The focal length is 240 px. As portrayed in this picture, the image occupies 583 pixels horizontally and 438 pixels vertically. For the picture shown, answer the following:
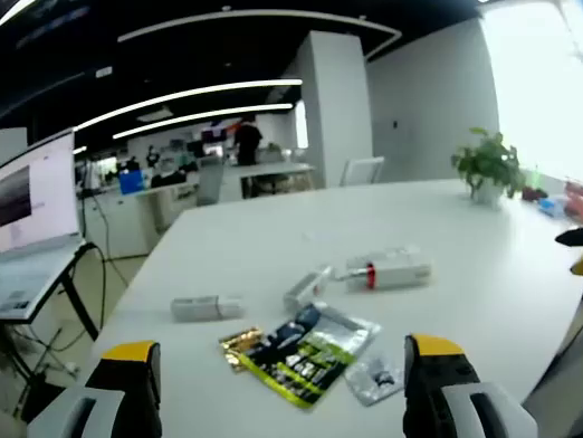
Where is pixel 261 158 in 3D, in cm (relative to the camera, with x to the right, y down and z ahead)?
(-50.0, -104.5, 395.5)

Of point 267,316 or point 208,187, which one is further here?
point 208,187

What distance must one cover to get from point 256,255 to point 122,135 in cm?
640.0

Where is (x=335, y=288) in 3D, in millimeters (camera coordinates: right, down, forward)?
(79, 122, 401)

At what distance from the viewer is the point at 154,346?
8.4 centimetres

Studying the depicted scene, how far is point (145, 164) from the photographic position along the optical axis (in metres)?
5.182

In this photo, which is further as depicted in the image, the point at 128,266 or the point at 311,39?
the point at 311,39

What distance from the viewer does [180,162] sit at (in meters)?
5.307

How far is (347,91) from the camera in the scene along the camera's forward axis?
2.732 meters

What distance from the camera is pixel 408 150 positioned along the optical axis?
10.018 feet

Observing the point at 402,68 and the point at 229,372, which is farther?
the point at 402,68

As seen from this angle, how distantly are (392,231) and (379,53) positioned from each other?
3891 millimetres

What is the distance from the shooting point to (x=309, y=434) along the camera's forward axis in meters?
0.157

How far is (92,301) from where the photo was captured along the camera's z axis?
1495 mm

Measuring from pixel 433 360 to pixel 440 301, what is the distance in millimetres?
322

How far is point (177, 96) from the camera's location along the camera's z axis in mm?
4108

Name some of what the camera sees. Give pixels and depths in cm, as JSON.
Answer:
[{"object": "white tabletop", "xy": [256, 244], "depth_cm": 62.2}]

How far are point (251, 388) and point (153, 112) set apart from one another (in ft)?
20.712
